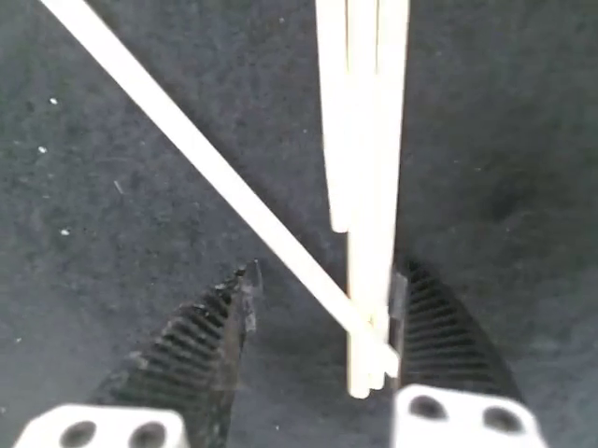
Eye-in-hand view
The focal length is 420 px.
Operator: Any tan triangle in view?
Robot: no
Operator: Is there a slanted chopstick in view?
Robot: yes
